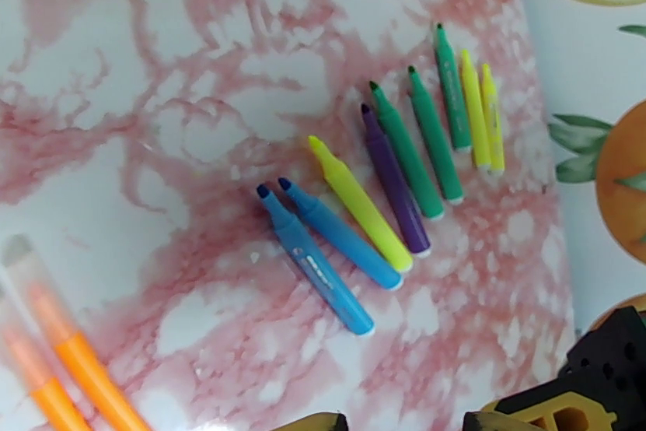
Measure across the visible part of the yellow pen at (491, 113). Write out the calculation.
True span: about 11.9 cm
Endpoints: (485, 63), (500, 174)
Span in pixels = sqrt((500 - 485)^2 + (174 - 63)^2) = 112 px
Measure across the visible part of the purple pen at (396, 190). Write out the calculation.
True span: about 11.9 cm
Endpoints: (362, 105), (423, 255)
Span in pixels = sqrt((423 - 362)^2 + (255 - 105)^2) = 162 px
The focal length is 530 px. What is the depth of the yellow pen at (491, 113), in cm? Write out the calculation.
Distance from the camera = focal length * true span / span in pixels = 530 * 11.9 / 112 = 56.3 cm
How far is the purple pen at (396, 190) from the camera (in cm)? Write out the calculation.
Distance from the camera = focal length * true span / span in pixels = 530 * 11.9 / 162 = 38.9 cm
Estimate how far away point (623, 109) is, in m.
0.72
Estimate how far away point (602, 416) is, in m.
0.14
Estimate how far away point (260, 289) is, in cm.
27.0
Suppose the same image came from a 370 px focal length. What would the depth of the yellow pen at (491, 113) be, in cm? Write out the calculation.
Distance from the camera = focal length * true span / span in pixels = 370 * 11.9 / 112 = 39.3 cm
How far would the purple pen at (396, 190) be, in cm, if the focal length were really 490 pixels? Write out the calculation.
Distance from the camera = focal length * true span / span in pixels = 490 * 11.9 / 162 = 36.0 cm
